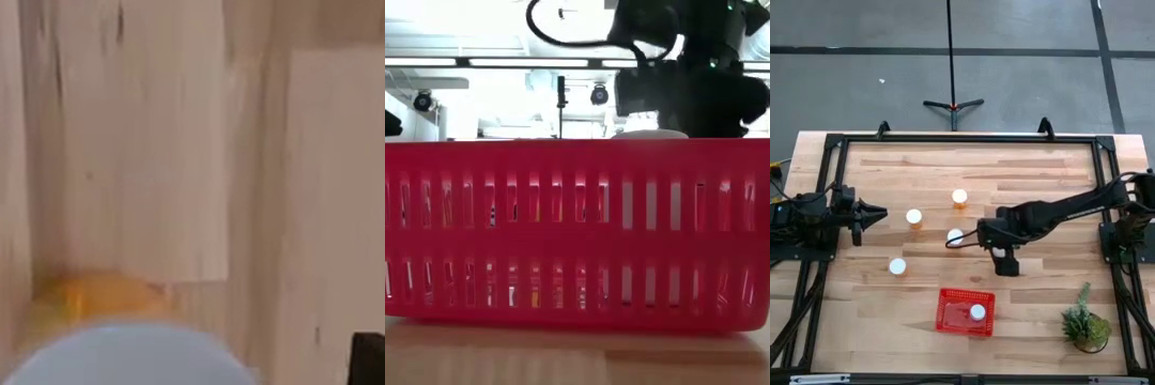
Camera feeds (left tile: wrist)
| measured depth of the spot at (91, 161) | 0.156 m |
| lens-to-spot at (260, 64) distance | 0.162 m |
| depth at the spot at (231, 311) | 0.163 m |
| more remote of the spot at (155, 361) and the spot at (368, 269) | The spot at (368, 269) |
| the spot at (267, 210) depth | 0.164 m |
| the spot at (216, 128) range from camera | 0.161 m |
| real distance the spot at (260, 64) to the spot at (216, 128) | 0.017 m |
